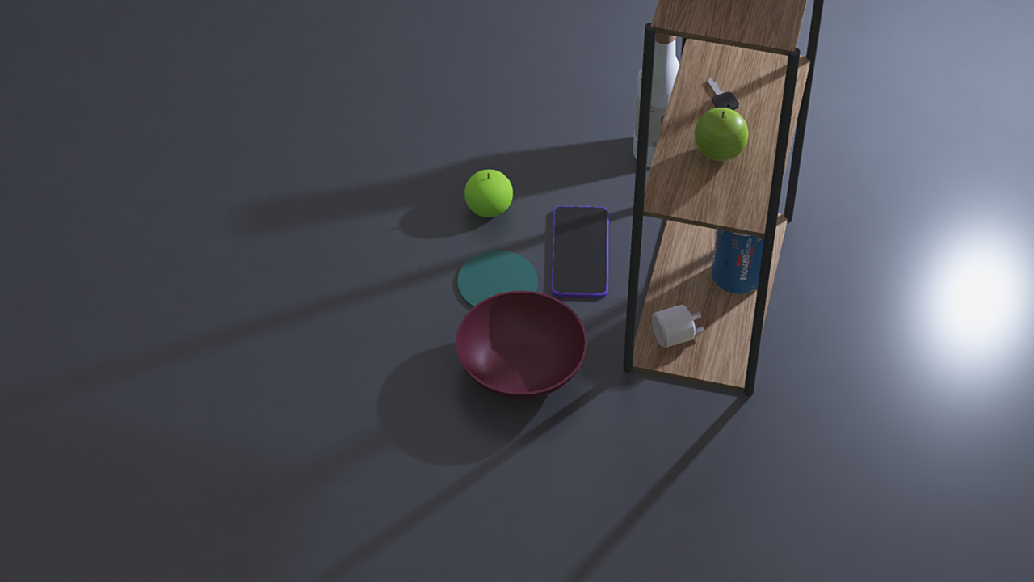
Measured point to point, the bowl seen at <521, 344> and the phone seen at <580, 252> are 0.16 meters apart.
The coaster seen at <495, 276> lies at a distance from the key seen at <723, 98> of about 0.40 meters.
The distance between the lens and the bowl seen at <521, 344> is 2.89 meters.
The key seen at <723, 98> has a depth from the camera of 2.75 meters.
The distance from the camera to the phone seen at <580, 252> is 2.98 meters.
